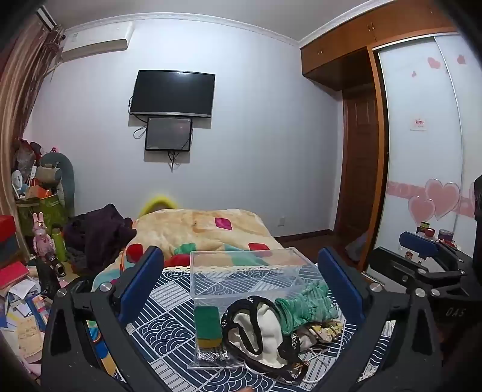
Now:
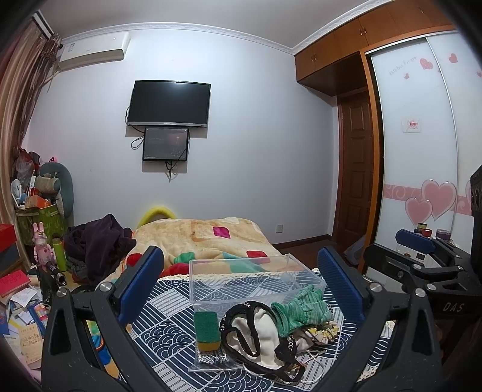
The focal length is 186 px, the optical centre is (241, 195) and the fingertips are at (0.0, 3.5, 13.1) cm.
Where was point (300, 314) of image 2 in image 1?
[304, 311]
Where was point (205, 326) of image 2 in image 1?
[206, 321]
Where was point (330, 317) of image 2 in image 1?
[335, 314]
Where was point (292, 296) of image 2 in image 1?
[296, 291]
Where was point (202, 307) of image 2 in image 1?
[203, 300]
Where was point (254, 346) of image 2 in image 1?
[256, 343]
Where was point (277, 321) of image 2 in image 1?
[281, 317]
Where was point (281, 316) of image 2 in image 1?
[285, 312]
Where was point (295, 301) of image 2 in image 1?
[299, 296]
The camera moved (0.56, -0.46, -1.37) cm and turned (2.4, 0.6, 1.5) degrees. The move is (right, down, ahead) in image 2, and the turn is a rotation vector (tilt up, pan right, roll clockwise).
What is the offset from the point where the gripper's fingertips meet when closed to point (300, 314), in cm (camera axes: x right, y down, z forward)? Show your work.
In image 1: (304, 311)
Lens distortion: too large to triangulate
Depth by eye: about 22.5 cm
Right of the camera: about 8.7 cm
Down from the camera: about 17.9 cm
Offset = (right, down, depth) - fingertips = (8.7, 17.9, 22.5) - (0.0, 3.5, 13.1) = (8.7, 14.4, 9.4) cm
Between the fingers? no
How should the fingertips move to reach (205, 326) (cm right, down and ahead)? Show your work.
In image 1: (206, 321)
Lens distortion: too large to triangulate
Depth by eye: about 21.1 cm
Right of the camera: about -5.1 cm
Down from the camera: about 18.5 cm
Offset = (right, down, depth) - fingertips = (-5.1, 18.5, 21.1) - (0.0, 3.5, 13.1) = (-5.1, 15.0, 8.0) cm
Between the fingers? no
